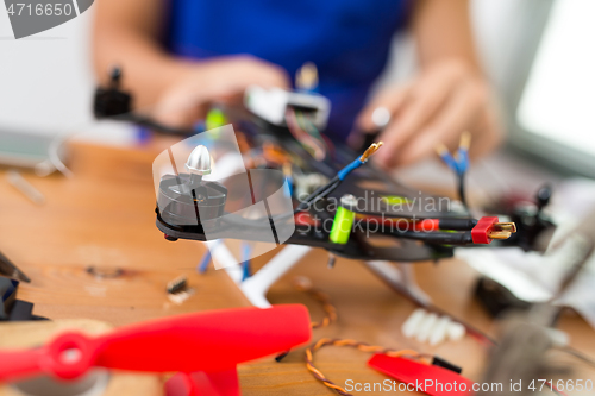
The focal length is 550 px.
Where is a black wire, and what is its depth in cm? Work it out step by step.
Location: (434, 237)
Edges: (384, 232), (473, 240)
Apparent span = √((473 - 384)² + (240 - 232)²) = 89 px
Real span ≈ 3.5 cm
Depth = focal length × real span / apparent span = 550 × 3.5 / 89 = 21.6 cm
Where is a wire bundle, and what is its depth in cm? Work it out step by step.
Location: (458, 162)
Edges: (463, 132), (468, 211)
Apparent span = √((468 - 463)² + (211 - 132)²) = 79 px
Real span ≈ 4.2 cm
Depth = focal length × real span / apparent span = 550 × 4.2 / 79 = 29.2 cm
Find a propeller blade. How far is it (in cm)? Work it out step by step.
Location: (205, 340)
Edges: (98, 357), (309, 326)
Apparent span = √((309 - 98)² + (357 - 326)²) = 213 px
Real span ≈ 6.6 cm
Depth = focal length × real span / apparent span = 550 × 6.6 / 213 = 17.0 cm
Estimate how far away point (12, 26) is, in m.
0.21
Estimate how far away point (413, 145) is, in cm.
38.7
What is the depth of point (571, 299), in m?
0.28
